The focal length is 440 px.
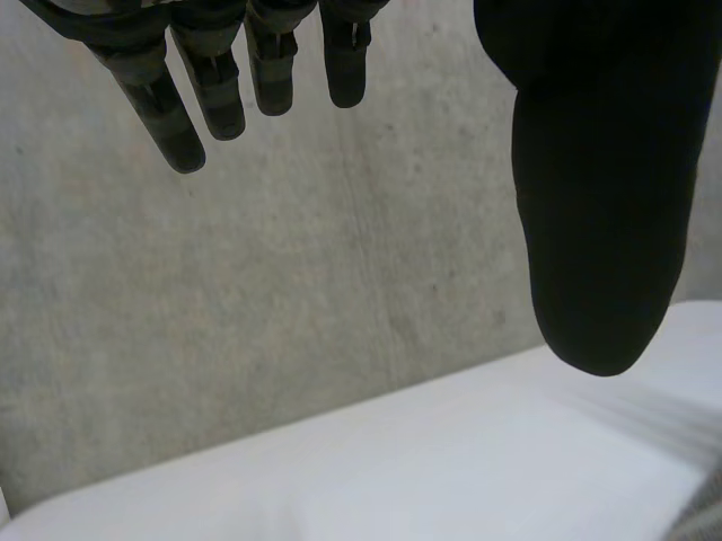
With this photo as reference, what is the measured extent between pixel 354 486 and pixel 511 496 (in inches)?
6.83

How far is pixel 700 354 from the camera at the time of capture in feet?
2.118

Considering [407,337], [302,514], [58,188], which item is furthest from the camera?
[407,337]

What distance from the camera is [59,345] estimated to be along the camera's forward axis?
602mm

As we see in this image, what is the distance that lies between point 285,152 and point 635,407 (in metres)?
0.585

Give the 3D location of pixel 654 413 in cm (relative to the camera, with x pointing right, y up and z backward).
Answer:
(34.6, -16.4, -51.9)

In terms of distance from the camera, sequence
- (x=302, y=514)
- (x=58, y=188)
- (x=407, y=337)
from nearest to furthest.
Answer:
(x=302, y=514)
(x=58, y=188)
(x=407, y=337)

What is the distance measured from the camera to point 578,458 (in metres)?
0.469

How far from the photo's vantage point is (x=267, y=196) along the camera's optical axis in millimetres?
666

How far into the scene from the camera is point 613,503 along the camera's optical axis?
1.306ft

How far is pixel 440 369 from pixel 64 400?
56.5 centimetres

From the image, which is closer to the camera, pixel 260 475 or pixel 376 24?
pixel 260 475

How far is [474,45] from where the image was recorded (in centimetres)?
74.3

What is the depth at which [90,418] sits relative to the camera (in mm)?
617

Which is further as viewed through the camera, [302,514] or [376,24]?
[376,24]

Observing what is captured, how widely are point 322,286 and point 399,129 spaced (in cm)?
28.5

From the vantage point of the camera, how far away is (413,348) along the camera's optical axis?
29.17 inches

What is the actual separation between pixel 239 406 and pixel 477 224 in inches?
19.20

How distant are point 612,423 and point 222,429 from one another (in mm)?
528

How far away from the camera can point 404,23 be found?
2.321 feet

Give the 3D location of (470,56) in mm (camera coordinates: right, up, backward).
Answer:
(183, 367, -742)

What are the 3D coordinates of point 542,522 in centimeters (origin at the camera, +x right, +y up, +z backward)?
(16.2, -22.4, -39.5)
